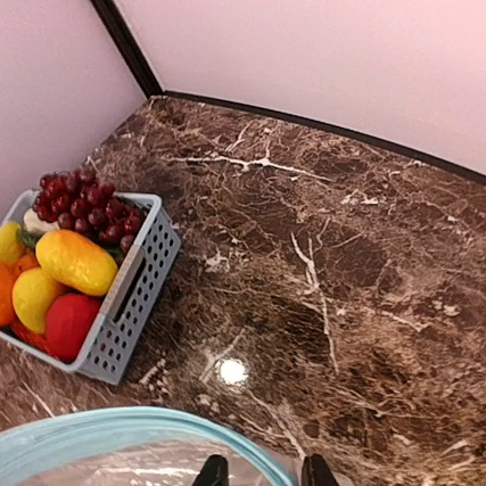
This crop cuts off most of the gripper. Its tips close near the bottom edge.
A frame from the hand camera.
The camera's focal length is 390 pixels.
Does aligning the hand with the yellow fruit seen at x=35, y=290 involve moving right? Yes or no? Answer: No.
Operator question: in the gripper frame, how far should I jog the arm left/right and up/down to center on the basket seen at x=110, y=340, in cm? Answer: 15.8 left, then 13.6 down
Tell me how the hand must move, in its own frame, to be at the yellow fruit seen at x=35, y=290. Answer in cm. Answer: 25.3 left, then 9.4 down, then 27.3 forward
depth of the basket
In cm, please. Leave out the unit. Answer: 37.6
